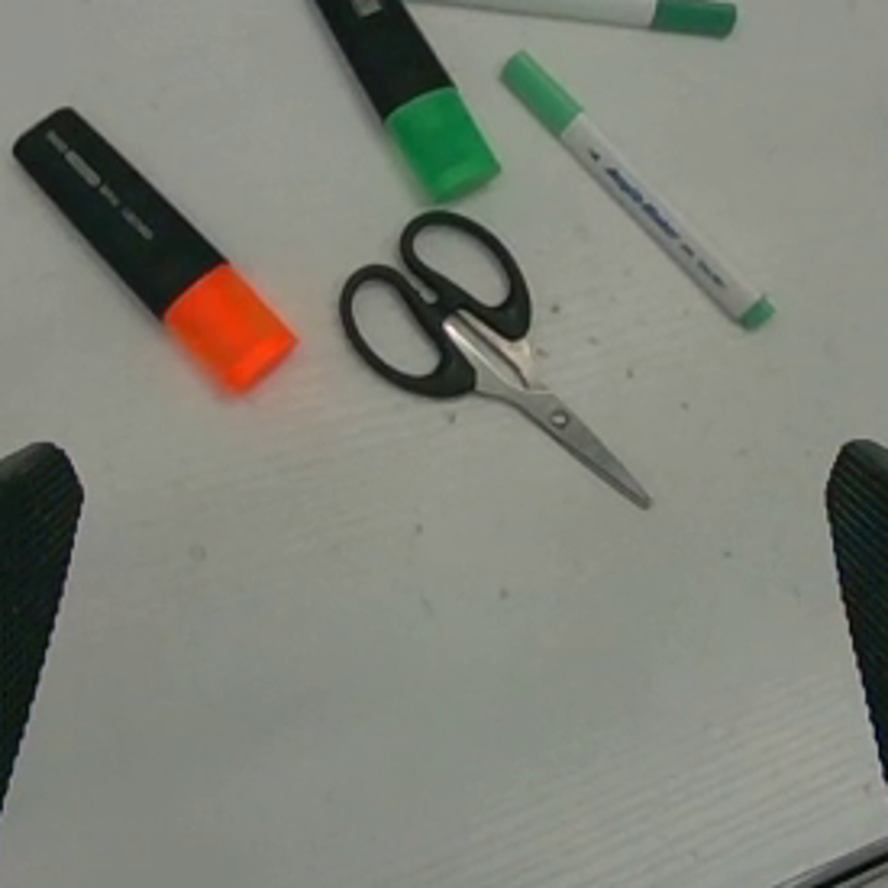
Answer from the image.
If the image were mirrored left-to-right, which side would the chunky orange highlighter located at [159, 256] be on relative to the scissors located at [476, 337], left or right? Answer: right
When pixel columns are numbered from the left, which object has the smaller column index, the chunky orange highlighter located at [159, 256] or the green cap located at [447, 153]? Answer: the chunky orange highlighter
